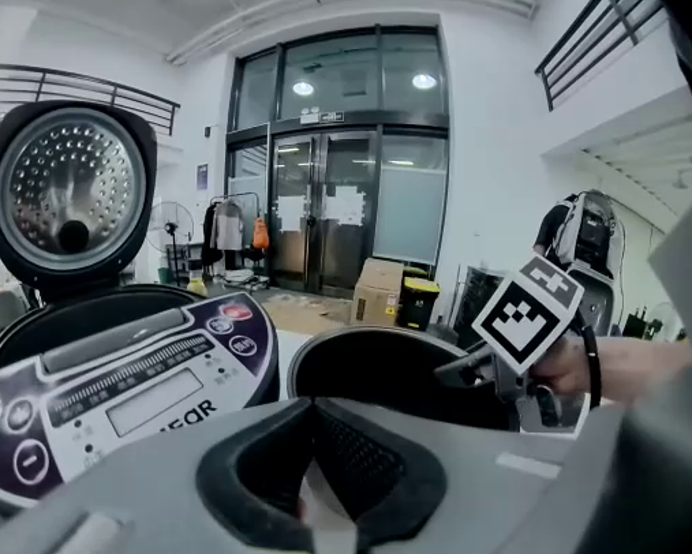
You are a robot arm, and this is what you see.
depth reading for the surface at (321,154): 2.8 m
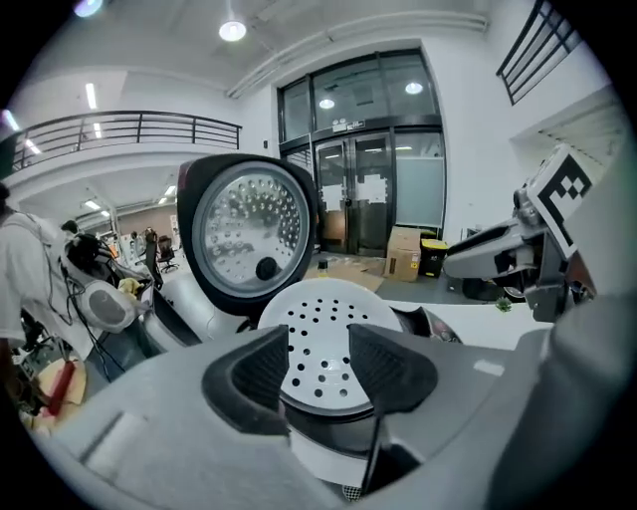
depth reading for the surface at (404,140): 2.1 m
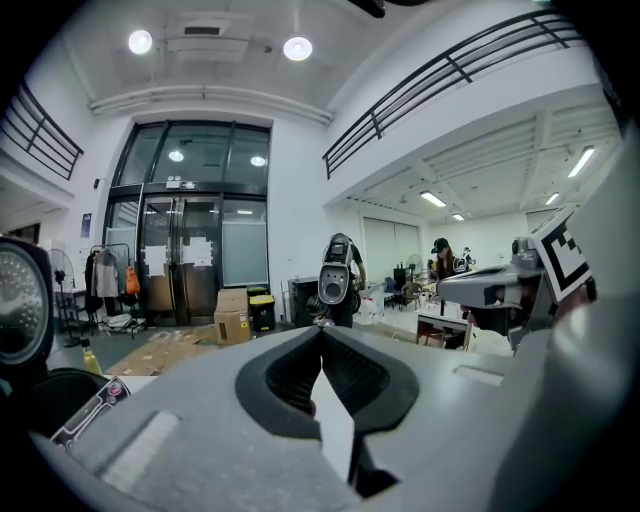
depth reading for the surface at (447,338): 1.3 m
